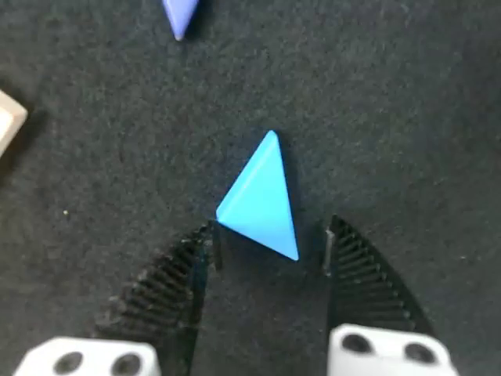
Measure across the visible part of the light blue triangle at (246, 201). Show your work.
Actual size ≈ 2.5 cm
Edge pixels: (218, 207), (287, 194)
Size in pixels = √((287 − 218)² + (207 − 194)²) = 70 px
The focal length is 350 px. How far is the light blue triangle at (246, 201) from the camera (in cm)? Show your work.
Depth = focal length × actual size ÷ size in pixels = 350 × 2.5 ÷ 70 = 12.5 cm
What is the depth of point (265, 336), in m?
0.157
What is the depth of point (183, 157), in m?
0.122
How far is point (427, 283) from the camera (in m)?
0.156
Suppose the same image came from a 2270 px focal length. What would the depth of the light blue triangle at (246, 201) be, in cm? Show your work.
Depth = focal length × actual size ÷ size in pixels = 2270 × 2.5 ÷ 70 = 81.1 cm
